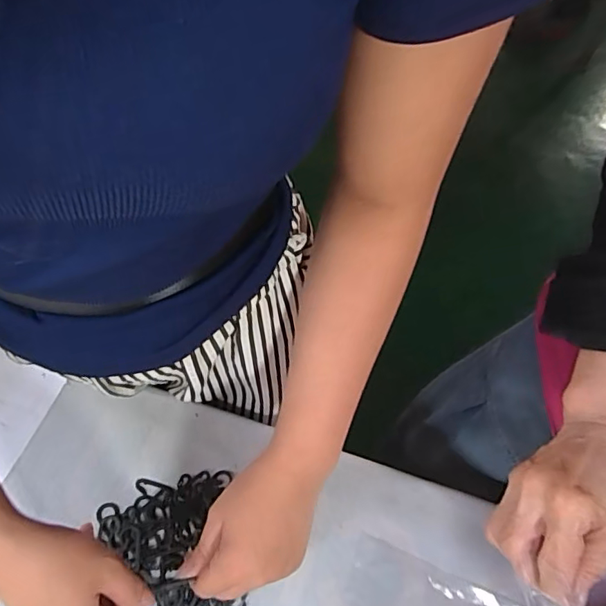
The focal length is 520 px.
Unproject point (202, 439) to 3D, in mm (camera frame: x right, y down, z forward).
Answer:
(-91, 123, 457)

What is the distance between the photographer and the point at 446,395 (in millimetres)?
645

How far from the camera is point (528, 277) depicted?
1.772 metres

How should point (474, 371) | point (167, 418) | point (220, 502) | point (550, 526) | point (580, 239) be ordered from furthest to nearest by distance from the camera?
point (580, 239) → point (474, 371) → point (167, 418) → point (220, 502) → point (550, 526)

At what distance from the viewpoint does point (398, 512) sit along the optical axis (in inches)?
17.37

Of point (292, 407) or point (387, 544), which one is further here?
point (387, 544)

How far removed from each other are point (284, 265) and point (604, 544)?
0.822 feet

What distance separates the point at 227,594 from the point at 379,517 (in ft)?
0.507

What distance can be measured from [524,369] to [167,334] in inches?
12.86

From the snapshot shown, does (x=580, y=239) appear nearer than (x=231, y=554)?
No

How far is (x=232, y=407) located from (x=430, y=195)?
11.36 inches

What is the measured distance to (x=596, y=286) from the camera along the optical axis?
35.6cm

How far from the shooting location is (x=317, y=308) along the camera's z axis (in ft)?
1.104

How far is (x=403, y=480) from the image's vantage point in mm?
455

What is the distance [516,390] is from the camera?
488mm

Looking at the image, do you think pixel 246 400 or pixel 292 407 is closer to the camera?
pixel 292 407

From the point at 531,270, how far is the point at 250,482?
165.4 cm

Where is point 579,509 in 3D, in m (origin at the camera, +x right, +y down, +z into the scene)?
(0.144, 0.109, 0.277)

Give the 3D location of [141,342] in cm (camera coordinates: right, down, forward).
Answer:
(-10.2, 2.5, 32.1)

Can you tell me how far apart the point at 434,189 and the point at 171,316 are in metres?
0.173

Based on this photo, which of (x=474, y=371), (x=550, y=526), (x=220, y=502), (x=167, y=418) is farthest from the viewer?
(x=474, y=371)

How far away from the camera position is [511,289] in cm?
179.0

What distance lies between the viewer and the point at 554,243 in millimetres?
1771
